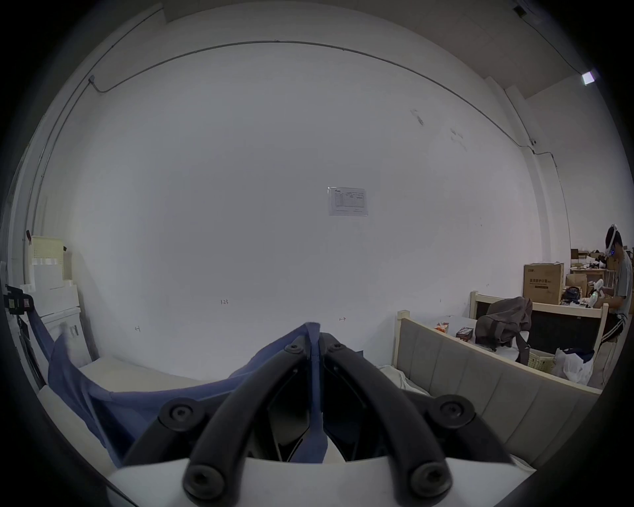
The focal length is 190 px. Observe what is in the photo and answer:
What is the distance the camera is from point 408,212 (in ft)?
3.51

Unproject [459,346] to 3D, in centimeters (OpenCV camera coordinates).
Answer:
(53.2, 34.7, 51.2)

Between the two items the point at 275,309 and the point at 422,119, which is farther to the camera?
the point at 422,119

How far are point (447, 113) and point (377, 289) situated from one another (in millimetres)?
1963

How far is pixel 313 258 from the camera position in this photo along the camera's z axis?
94.6cm

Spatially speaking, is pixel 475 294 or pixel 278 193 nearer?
pixel 278 193

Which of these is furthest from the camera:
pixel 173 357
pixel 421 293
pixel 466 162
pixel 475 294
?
pixel 466 162

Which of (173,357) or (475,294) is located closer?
(173,357)

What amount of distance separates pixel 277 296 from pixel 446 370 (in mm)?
842

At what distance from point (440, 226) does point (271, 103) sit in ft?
4.58

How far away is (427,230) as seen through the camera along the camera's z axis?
43.10 inches

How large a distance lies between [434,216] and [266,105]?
1.32 m

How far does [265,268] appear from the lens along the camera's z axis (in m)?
0.90

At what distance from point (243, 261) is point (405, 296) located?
3.088 ft

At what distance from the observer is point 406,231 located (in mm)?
1060

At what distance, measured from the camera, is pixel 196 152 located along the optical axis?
2.734 feet

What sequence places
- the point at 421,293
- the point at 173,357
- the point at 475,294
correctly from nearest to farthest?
the point at 173,357
the point at 421,293
the point at 475,294

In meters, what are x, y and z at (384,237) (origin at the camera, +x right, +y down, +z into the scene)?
(0.384, -0.092, 1.027)

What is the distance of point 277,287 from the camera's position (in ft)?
2.97

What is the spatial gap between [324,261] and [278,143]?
709 millimetres

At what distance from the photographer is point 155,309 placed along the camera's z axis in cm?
76.3

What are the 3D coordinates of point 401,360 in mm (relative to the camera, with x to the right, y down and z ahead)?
(460, 580, 853)

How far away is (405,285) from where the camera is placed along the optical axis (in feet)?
3.42
